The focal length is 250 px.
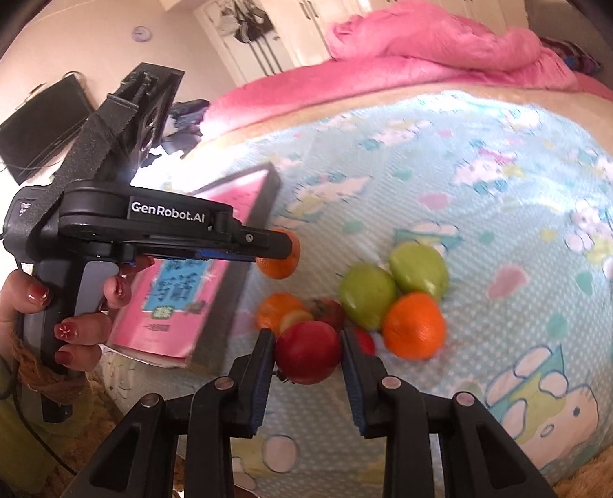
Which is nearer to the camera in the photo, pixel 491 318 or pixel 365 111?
pixel 491 318

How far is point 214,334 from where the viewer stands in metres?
0.196

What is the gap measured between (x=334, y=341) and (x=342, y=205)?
0.657 feet

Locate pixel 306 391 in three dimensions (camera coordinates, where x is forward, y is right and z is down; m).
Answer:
(0.157, 0.000, 0.100)

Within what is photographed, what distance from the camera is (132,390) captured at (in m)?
0.217

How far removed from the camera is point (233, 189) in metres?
0.398

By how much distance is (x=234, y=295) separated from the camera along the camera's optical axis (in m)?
0.232

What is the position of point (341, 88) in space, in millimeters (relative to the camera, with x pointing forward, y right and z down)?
(627, 101, -478)

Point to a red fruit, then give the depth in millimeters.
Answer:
(307, 355), 100 millimeters

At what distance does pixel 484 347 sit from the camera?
0.398 ft

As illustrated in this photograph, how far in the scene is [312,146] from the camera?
43.4cm

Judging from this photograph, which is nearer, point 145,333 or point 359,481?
point 359,481

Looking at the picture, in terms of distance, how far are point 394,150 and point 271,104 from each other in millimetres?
567

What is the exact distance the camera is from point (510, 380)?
96mm

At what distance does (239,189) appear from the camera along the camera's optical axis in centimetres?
39.1

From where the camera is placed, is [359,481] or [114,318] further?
[114,318]

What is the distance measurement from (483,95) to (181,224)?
674 mm

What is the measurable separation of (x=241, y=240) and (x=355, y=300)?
0.086 metres
